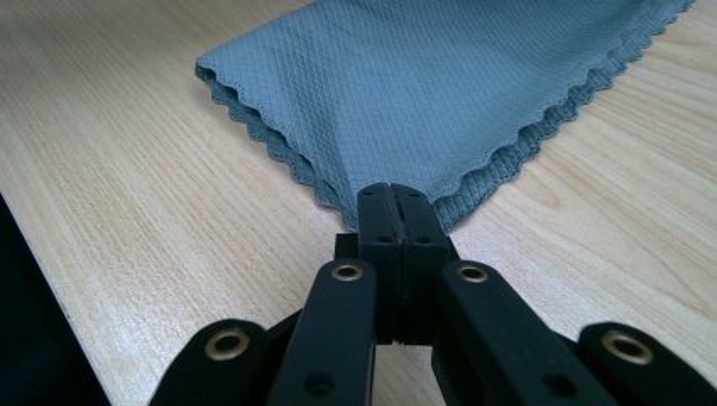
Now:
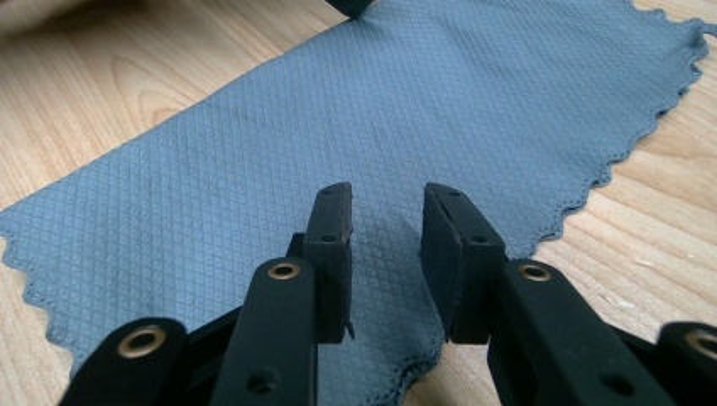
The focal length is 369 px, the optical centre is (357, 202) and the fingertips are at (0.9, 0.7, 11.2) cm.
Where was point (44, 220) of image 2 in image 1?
[239, 57]
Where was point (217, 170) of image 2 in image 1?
[351, 41]
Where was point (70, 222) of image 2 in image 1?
[258, 58]
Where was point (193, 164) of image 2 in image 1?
[334, 34]
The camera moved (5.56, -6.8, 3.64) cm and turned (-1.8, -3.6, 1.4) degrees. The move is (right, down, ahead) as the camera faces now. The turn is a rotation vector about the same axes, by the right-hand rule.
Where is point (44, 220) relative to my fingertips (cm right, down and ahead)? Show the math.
Same point in image 1: (239, 57)
Lens distortion: small
Without the rotation = (239, 57) rotated by (1.8, 3.6, -1.4) degrees = (259, 49)
Shift in x = 259 - 44 = 215 px
Pixels from centre = 259 - 357 = -98 px
Depth = (focal length * move right - pixels from centre * move ahead) / shift = (369 * 5.56 - (-98) * 3.64) / 215 = (2051.64 - (-356.72)) / 215 = 2408.36 / 215 = 11.2 cm
Right of the camera = (x - centre x) * depth / focal length = (44 - 357) * 11.2 / 369 = -9.5 cm
Down from the camera = (y - centre y) * depth / focal length = (220 - 202) * 11.2 / 369 = 0.5 cm
From the fingertips = (right, down, depth) - fingertips = (-9.5, 0.5, 11.2) - (0.9, 0.7, 11.2) = (-10.4, -0.2, 0.0) cm
Between the fingers? no
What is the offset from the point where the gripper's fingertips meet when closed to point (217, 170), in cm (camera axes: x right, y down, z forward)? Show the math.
Same point in image 1: (351, 41)
Lens distortion: small
Without the rotation = (351, 41) rotated by (1.8, 3.6, -1.4) degrees = (370, 27)
Shift in x = 370 - 217 = 153 px
Pixels from centre = 370 - 357 = 13 px
Depth = (focal length * move right - pixels from centre * move ahead) / shift = (369 * 5.56 - 13 * 3.64) / 153 = (2051.64 - 47.32) / 153 = 2004.32 / 153 = 13.1 cm
Right of the camera = (x - centre x) * depth / focal length = (217 - 357) * 13.1 / 369 = -5.0 cm
Down from the camera = (y - centre y) * depth / focal length = (170 - 202) * 13.1 / 369 = -1.1 cm
From the fingertips = (right, down, depth) - fingertips = (-5.0, -1.1, 13.1) - (0.9, 0.7, 11.2) = (-5.9, -1.8, 1.9) cm
Between the fingers? no
